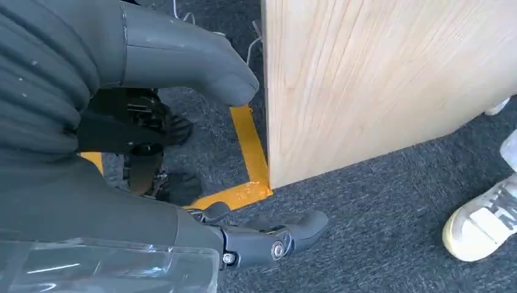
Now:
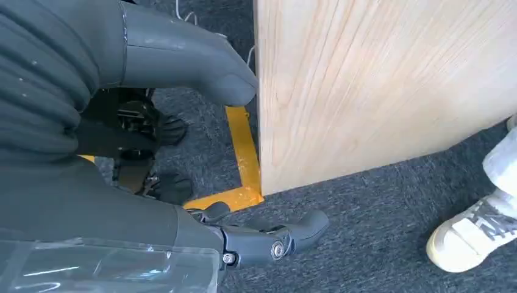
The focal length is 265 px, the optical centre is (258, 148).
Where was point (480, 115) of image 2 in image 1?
[485, 93]
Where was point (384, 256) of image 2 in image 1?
[396, 241]
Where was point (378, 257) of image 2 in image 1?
[390, 243]
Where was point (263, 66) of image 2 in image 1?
[271, 46]
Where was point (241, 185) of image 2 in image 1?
[249, 180]
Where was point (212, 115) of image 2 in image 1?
[216, 113]
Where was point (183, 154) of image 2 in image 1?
[190, 153]
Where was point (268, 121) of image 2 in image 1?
[276, 106]
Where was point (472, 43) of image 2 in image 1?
[475, 14]
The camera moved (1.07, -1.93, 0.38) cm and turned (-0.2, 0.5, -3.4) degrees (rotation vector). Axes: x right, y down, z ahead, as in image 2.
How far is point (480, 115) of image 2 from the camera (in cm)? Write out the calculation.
Match in image 1: (485, 93)
Lens distortion: small
Corrected for the turn = (485, 93) rotated by (0.2, -0.5, 3.4) degrees = (484, 106)
Disparity in y = 106 − 115 = -9 px, too small to triangulate
Estimated depth ≈ 55.0 cm
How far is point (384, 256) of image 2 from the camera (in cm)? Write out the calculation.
Match in image 1: (396, 241)
Lens distortion: small
Corrected for the turn = (396, 241) rotated by (0.2, -0.5, 3.4) degrees = (387, 247)
Disparity in y = 247 − 256 = -9 px, too small to triangulate
Estimated depth ≈ 70.4 cm
